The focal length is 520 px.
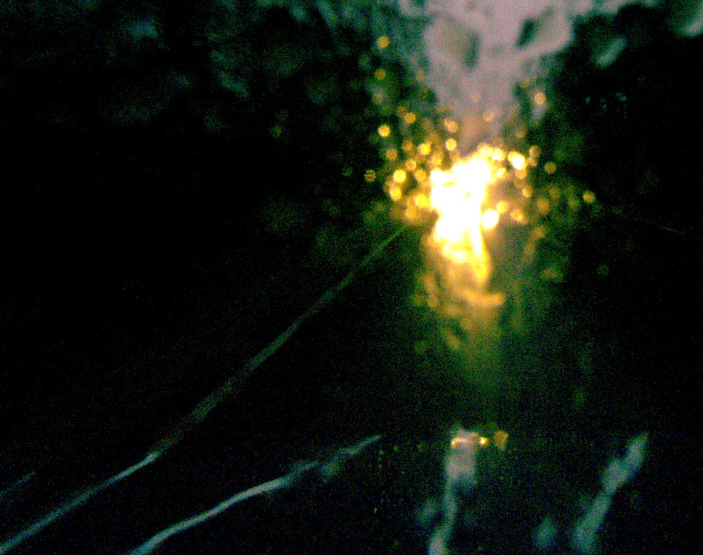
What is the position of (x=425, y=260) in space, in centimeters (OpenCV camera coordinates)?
(130, -28, 963)

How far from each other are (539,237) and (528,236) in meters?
0.32

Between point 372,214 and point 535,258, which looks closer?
point 535,258

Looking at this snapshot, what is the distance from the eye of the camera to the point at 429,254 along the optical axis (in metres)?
10.2

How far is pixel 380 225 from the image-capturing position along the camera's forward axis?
16631 millimetres

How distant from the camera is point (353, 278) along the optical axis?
855 centimetres

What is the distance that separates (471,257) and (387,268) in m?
1.55

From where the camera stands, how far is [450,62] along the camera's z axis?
33.9m

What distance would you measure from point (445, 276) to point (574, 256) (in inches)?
101

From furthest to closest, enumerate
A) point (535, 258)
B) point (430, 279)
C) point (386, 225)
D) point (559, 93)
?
point (559, 93), point (386, 225), point (535, 258), point (430, 279)

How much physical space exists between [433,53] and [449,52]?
1.81 meters

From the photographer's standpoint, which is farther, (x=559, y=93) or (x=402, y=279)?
(x=559, y=93)

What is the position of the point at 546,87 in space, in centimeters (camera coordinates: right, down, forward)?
(2357, -2300, 5935)

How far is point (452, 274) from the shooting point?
8117 mm

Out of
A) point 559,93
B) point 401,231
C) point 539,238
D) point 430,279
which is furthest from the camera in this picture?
point 559,93

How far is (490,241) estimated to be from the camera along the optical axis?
36.6ft

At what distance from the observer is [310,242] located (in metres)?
9.75

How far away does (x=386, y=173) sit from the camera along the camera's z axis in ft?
182

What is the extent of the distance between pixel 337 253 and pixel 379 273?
2705 millimetres

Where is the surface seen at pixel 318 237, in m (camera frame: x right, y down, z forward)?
(-0.59, -0.72, 9.89)

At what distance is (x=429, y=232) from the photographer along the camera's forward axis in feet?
44.7

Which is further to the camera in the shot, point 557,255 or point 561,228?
point 561,228

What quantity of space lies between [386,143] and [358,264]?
44966 mm
